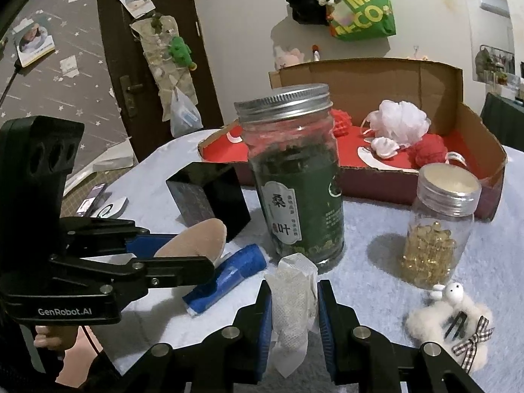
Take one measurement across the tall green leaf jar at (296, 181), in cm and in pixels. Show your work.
Real span: about 5.2 cm
Endpoints: (256, 191), (339, 171)
Span in the image = sqrt((339 - 256)^2 + (191 - 171)^2) = 85 px
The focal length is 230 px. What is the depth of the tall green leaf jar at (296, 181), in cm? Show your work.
Distance = focal length * real span / span in the image = 230 * 5.2 / 85 = 14.1 cm
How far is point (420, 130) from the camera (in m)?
0.284
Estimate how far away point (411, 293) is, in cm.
14.3
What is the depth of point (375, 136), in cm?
34.4
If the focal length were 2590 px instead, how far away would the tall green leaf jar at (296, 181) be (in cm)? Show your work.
Distance = focal length * real span / span in the image = 2590 * 5.2 / 85 = 158.4 cm
